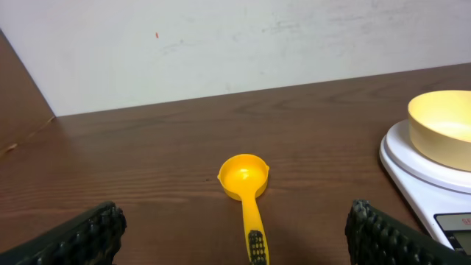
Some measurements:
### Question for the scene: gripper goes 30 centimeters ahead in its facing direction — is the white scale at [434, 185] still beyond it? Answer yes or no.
No

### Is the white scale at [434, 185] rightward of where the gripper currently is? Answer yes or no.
Yes

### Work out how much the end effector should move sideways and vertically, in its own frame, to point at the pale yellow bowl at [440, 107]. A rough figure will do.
Move the gripper 26 centimeters right and 3 centimeters down.

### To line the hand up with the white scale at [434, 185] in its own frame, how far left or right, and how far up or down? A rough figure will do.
The alignment correction needed for the white scale at [434, 185] in the tool frame is 22 centimeters right and 9 centimeters down.

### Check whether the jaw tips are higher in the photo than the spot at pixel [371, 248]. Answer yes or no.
Yes.

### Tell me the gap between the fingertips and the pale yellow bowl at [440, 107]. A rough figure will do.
Distance from the fingertips to the pale yellow bowl at [440, 107]: 35 centimeters.

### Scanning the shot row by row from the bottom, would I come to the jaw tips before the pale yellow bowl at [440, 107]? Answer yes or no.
Yes.

